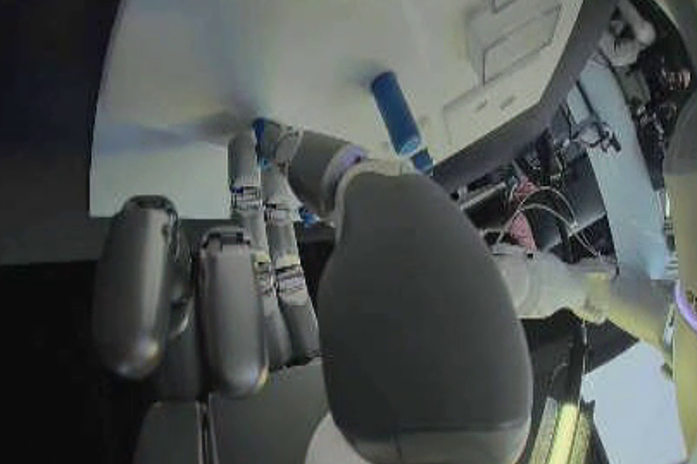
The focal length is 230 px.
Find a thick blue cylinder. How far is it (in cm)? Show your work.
Location: (402, 131)
Endpoints: (380, 74), (411, 153)
Size in the image = √((411 - 380)² + (153 - 74)²) = 85 px
Real size ≈ 4.2 cm
Distance = focal length × real size / size in the image = 230 × 4.2 / 85 = 11.4 cm
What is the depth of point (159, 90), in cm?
7.9
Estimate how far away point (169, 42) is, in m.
0.07
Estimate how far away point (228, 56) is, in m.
0.08
